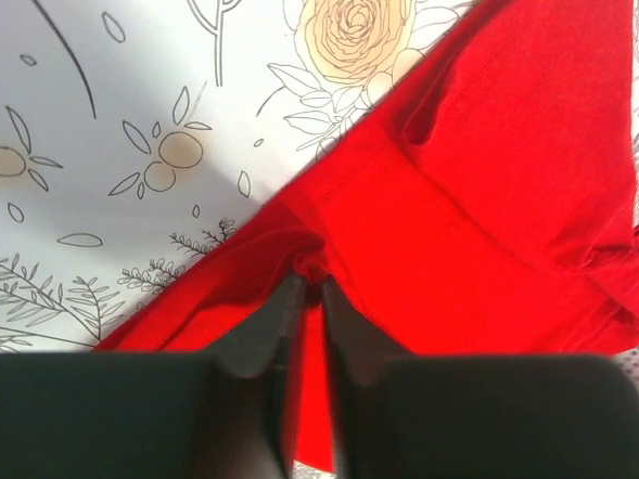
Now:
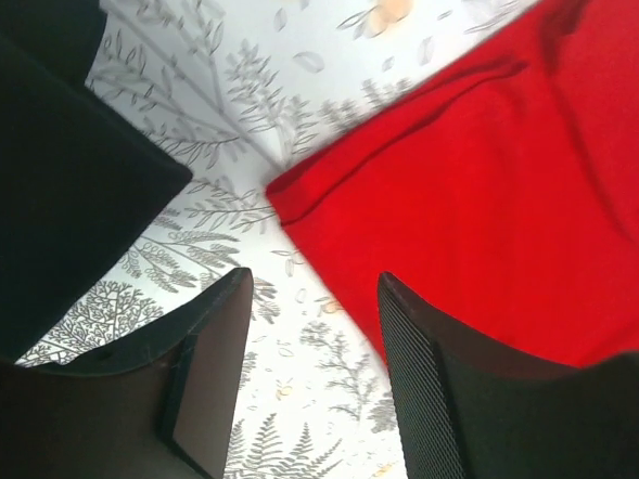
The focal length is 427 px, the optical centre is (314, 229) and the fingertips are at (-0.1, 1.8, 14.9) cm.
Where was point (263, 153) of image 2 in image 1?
[58, 337]
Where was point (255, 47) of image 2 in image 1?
out of view
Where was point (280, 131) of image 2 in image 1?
[72, 313]
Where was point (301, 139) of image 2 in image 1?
[104, 311]
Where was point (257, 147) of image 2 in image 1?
[48, 336]
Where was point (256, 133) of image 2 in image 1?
[39, 325]
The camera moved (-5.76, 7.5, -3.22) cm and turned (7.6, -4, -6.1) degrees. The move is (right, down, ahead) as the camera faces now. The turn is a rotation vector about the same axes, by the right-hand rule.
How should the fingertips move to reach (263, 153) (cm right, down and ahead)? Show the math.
In image 1: (58, 337)
Lens distortion: small
Corrected for the turn = (58, 337) rotated by (-7.6, 4, 6.1) degrees = (75, 367)
Parallax in y = 367 - 153 = 214 px
Pixels from centre = 367 - 229 = 138 px
Depth = (focal length · move down - pixels from centre · move ahead) / parallax = (427 · 7.5 - 138 · (-3.22)) / 214 = (3202.5 - (-444.36)) / 214 = 3646.86 / 214 = 17.0 cm
Right of the camera = (x - centre x) · depth / focal length = (263 - 314) · 17.0 / 427 = -2.0 cm
Down from the camera = (y - centre y) · depth / focal length = (153 - 229) · 17.0 / 427 = -3.0 cm
Offset = (right, down, depth) - fingertips = (-2.0, -3.0, 17.0) - (-0.1, 1.8, 14.9) = (-1.9, -4.8, 2.1) cm
Between the fingers? no
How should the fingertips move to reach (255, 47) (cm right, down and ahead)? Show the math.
In image 1: out of view, so can't triangulate
Depth by eye ≈ 14.8 cm
Right of the camera = (x - centre x) · depth / focal length = (255 - 314) · 14.8 / 427 = -2.0 cm
Down from the camera = (y - centre y) · depth / focal length = (47 - 229) · 14.8 / 427 = -6.3 cm
Offset = (right, down, depth) - fingertips = (-2.0, -6.3, 14.8) - (-0.1, 1.8, 14.9) = (-1.9, -8.1, -0.1) cm
Between the fingers? no
